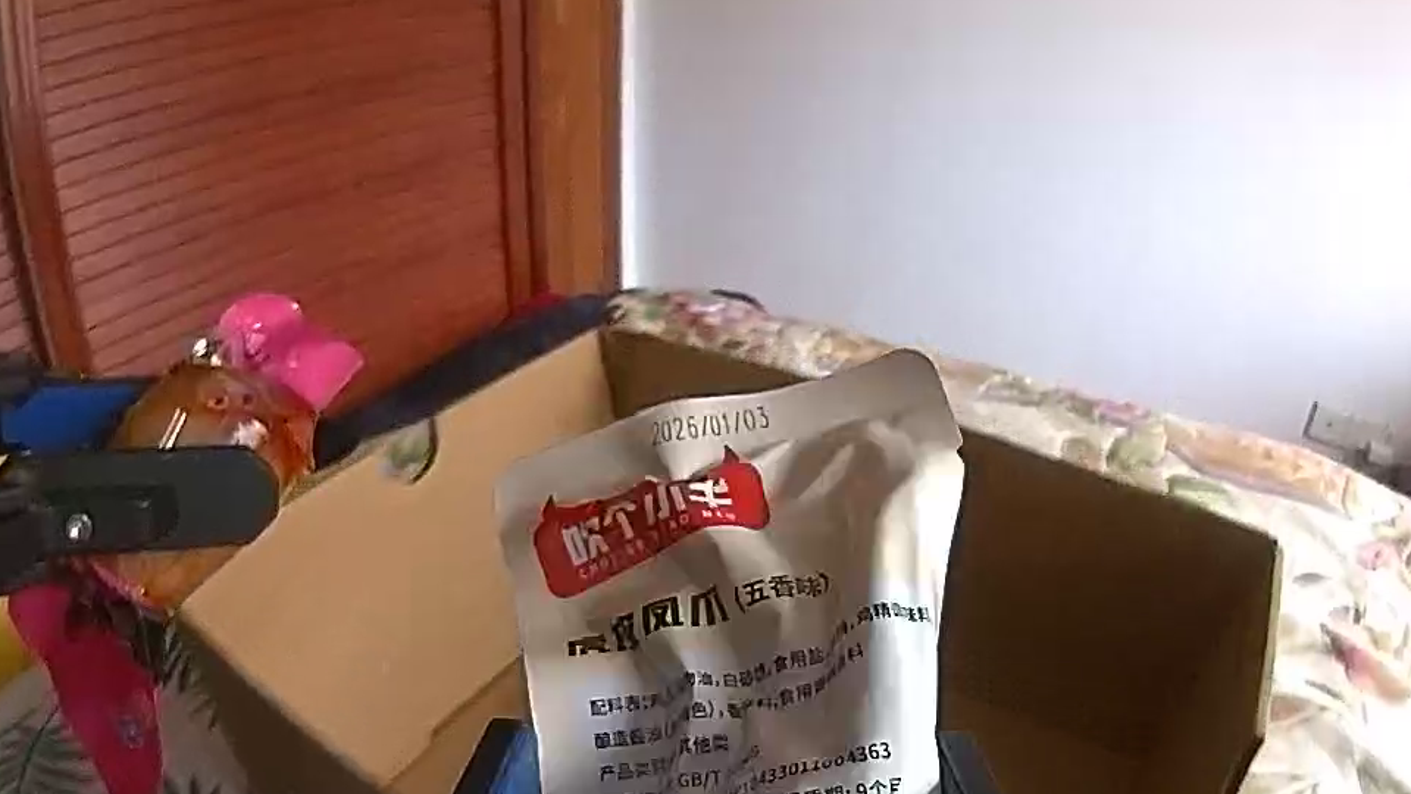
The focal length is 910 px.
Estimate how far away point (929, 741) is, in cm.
10.5
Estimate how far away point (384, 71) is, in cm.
94.1
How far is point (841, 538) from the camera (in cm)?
12.2
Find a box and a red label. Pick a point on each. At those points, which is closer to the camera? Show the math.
Box: at (1106, 652), depth ~ 33.2 cm
Red label: at (600, 538), depth ~ 12.9 cm
Compare the depths: 12.9 < 33.2
Closer to the camera: red label
